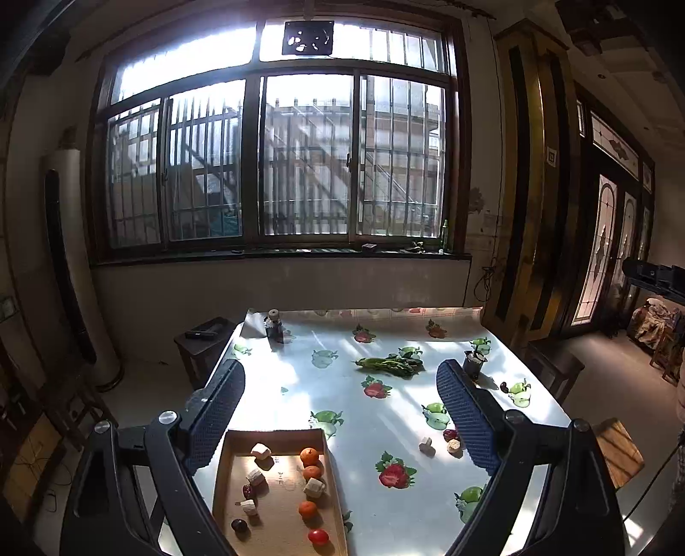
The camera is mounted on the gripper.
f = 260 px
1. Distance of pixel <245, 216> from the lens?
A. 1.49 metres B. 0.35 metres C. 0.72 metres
A
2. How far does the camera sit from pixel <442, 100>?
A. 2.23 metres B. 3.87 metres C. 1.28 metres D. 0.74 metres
C
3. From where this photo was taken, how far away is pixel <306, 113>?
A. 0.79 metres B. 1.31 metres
B
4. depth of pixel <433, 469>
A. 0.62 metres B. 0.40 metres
B
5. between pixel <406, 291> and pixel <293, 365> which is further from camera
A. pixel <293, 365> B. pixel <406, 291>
B
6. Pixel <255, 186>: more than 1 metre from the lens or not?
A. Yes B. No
A
